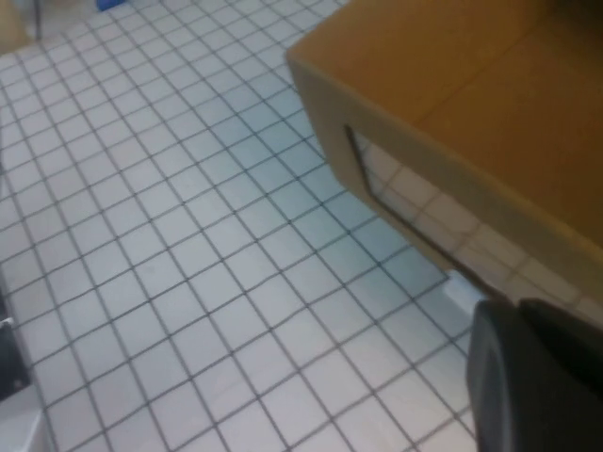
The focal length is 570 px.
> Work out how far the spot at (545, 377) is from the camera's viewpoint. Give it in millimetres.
87 millimetres.
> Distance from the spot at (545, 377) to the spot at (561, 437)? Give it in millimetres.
15 millimetres.
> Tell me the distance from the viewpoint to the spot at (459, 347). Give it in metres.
0.450 metres.
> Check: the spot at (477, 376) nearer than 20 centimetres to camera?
Yes.
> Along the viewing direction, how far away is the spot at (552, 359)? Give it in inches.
3.6 inches.
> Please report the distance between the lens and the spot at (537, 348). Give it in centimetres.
9.4 centimetres.
